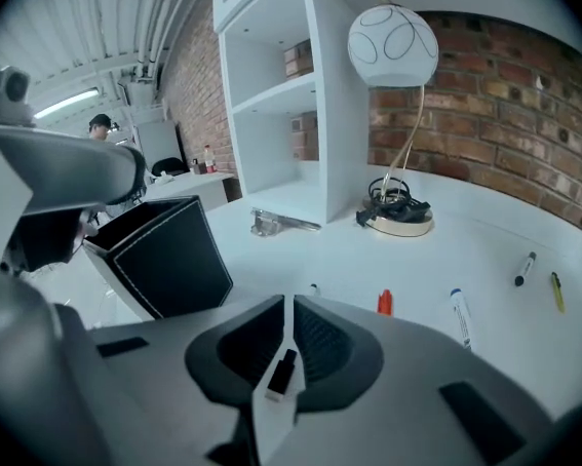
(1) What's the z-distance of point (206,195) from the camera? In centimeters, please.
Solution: 90.0 centimeters.
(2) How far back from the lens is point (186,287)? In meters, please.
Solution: 0.109 meters.
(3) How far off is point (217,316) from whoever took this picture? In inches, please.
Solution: 2.7 inches.
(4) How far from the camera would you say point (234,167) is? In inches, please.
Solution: 39.6 inches.
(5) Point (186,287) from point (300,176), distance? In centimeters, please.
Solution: 52.5 centimeters.
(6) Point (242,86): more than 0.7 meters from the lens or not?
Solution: No.
